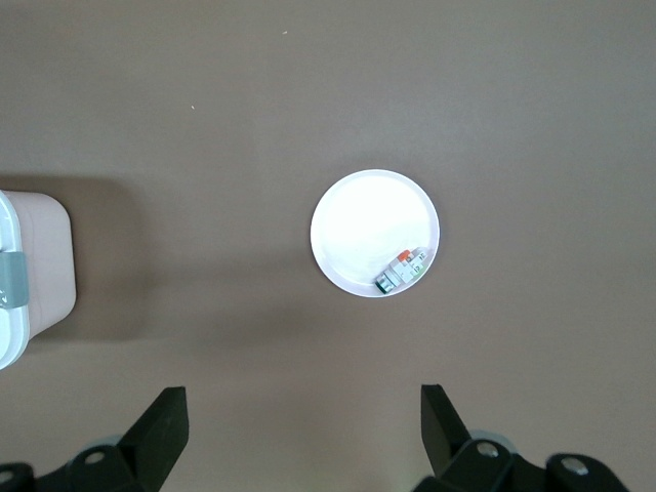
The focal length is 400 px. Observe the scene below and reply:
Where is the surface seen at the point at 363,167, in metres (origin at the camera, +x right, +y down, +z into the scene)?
(0.047, -0.116, 0.574)

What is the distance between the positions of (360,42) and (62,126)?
1.477ft

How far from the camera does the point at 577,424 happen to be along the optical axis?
2.033ft

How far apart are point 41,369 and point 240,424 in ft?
1.09

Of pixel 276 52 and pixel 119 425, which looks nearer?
pixel 276 52

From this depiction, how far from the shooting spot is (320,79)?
0.56 metres

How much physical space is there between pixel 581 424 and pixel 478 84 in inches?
21.53

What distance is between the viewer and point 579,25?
0.54 m

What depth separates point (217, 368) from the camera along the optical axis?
24.53 inches

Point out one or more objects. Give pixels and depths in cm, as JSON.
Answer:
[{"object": "pink plate", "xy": [360, 221], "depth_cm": 57.9}]

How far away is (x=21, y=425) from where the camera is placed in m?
0.65

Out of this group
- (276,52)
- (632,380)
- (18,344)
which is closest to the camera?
(18,344)

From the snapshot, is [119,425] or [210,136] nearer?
[210,136]

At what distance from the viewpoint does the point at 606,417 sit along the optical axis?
0.62 metres

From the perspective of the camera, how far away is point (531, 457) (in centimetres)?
63.0

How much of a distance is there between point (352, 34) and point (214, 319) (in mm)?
462

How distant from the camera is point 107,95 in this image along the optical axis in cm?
56.9

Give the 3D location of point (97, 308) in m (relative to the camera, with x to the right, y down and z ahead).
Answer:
(-0.363, 0.094, 0.615)
